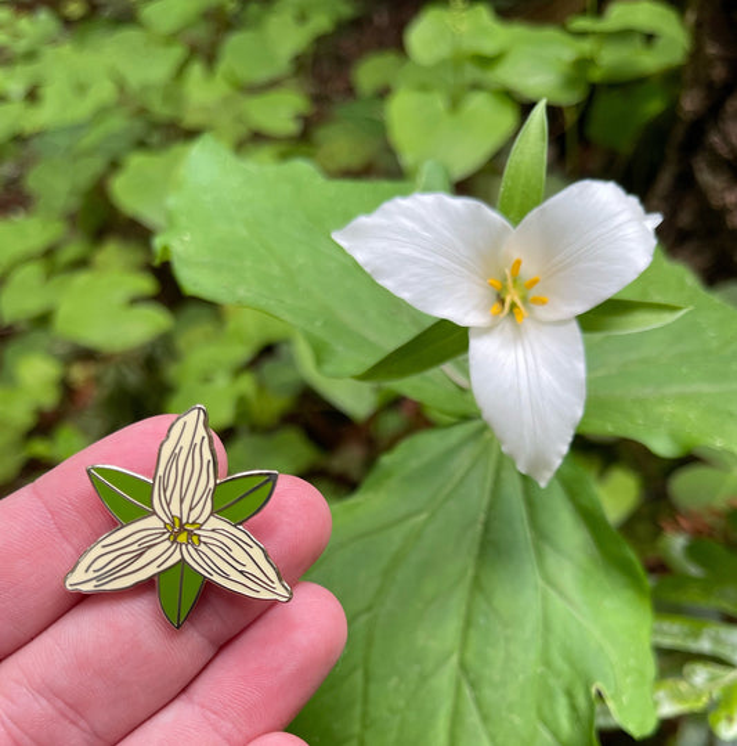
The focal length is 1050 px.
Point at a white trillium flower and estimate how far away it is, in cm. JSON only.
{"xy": [512, 296], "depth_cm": 21.4}
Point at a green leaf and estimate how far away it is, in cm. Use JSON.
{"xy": [479, 605], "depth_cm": 23.6}
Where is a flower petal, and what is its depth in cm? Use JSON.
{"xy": [432, 252], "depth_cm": 20.6}
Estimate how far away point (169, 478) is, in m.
0.21
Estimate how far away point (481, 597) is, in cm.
23.7
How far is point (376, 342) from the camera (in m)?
0.25
